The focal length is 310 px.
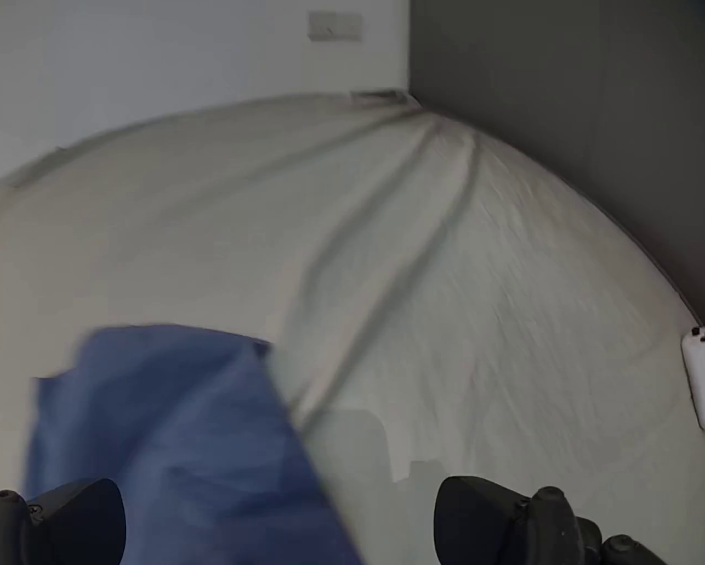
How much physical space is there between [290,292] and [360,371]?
80 mm

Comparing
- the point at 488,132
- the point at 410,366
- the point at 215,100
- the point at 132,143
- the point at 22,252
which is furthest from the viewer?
the point at 215,100

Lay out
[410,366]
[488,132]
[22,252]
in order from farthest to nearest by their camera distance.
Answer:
[488,132] → [22,252] → [410,366]

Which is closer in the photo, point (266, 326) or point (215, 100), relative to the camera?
point (266, 326)

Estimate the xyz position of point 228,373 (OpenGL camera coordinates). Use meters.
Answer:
(-0.073, -0.053, -0.167)

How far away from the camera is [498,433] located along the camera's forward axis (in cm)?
16.3

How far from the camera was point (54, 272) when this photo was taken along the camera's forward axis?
22.3 centimetres

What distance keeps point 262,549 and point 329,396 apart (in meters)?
0.090

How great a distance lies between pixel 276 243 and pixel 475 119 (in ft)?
2.600

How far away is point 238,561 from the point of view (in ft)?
0.293

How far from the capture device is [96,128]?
0.760 meters

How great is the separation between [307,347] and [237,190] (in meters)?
0.240

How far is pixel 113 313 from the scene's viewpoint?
19.2cm

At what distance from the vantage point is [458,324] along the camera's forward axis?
0.727 feet

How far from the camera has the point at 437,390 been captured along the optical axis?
7.09 inches

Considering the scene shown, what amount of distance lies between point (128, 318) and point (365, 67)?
1.106 m

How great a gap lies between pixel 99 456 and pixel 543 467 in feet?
0.873

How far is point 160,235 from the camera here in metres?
0.270

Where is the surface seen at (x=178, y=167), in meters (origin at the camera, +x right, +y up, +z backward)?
(-0.250, 0.184, -0.404)

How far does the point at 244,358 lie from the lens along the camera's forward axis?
0.176 metres

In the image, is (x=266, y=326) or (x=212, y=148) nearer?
(x=266, y=326)

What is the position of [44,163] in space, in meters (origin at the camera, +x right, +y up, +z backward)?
(-0.839, 0.403, -0.550)

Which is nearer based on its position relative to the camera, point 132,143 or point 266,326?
point 266,326
